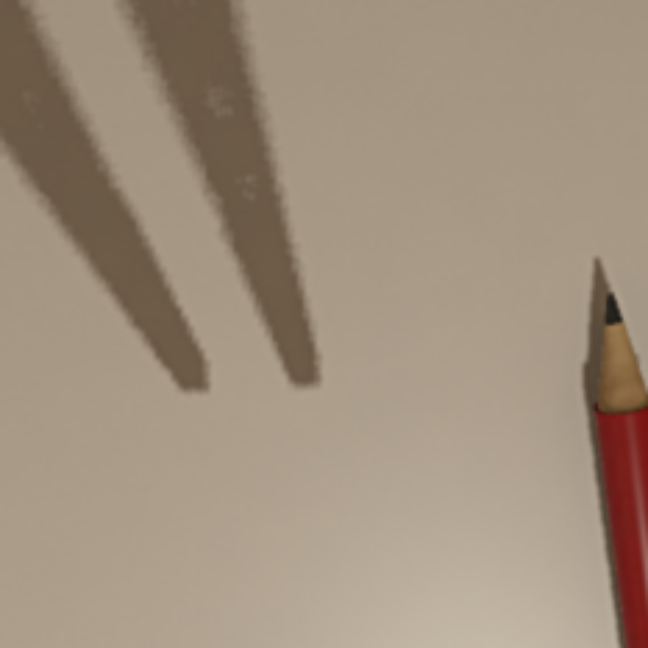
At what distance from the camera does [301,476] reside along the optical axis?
176 millimetres

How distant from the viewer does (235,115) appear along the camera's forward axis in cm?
16.2

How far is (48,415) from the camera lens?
0.564ft

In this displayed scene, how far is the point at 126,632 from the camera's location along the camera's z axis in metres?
0.182

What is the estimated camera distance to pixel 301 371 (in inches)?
6.75

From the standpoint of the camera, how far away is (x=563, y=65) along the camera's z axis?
0.162 metres

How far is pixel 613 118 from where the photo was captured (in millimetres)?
164
